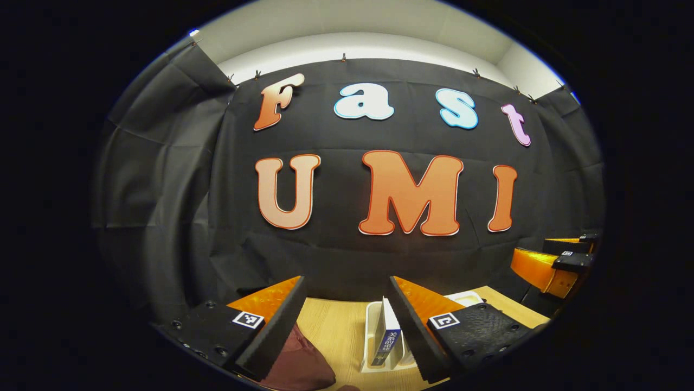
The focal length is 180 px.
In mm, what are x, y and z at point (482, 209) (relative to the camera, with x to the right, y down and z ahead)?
(510, 52, 498)

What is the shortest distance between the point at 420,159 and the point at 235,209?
0.710 metres

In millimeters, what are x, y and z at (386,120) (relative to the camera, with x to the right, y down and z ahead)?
(136, -290, 515)

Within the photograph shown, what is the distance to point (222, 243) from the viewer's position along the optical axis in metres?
0.569

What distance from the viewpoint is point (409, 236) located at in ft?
1.766

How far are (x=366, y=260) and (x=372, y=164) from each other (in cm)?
36.7

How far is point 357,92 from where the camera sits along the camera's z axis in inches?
20.63

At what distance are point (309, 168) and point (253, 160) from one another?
0.781 feet

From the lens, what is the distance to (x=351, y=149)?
539 mm

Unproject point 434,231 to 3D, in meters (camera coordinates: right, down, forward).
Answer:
(0.293, 0.129, 0.510)

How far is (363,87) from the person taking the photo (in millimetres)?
516

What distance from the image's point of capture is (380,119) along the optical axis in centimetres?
51.3

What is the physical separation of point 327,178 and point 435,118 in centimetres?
46.0

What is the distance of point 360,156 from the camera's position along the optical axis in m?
0.537

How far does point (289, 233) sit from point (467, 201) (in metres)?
0.643

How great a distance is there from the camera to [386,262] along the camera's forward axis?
556mm

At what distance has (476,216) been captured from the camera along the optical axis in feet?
1.637

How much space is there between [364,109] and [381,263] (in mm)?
601
